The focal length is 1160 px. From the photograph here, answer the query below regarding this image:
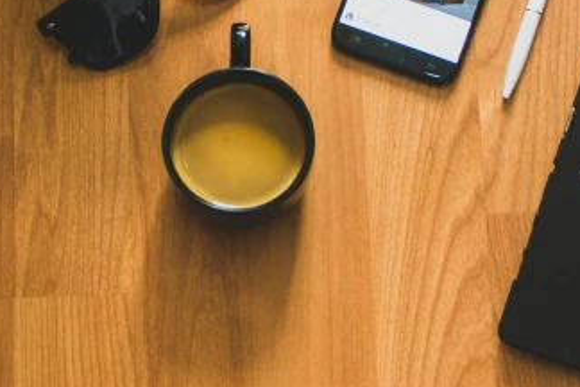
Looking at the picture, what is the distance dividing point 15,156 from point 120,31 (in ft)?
0.34

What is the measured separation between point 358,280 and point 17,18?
276 millimetres

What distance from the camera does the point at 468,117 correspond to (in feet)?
2.44

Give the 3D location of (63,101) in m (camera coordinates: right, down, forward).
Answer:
(-0.15, -0.06, 0.73)

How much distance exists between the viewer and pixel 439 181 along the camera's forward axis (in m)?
0.74

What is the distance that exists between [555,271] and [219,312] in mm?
207

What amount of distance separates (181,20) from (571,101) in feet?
0.83

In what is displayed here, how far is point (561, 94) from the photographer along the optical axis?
75 centimetres

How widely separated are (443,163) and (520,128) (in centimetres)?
5

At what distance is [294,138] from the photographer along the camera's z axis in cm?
70

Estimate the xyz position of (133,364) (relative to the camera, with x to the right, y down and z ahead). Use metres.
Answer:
(-0.10, 0.11, 0.73)

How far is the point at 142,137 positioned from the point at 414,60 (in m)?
0.18

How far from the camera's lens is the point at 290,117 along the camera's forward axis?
2.30ft

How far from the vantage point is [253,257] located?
734 millimetres

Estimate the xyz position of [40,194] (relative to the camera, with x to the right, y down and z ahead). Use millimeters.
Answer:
(-159, 1, 731)

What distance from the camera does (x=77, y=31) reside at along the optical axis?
73 cm

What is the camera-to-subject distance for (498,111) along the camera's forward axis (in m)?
0.74

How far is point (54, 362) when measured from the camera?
2.38 ft
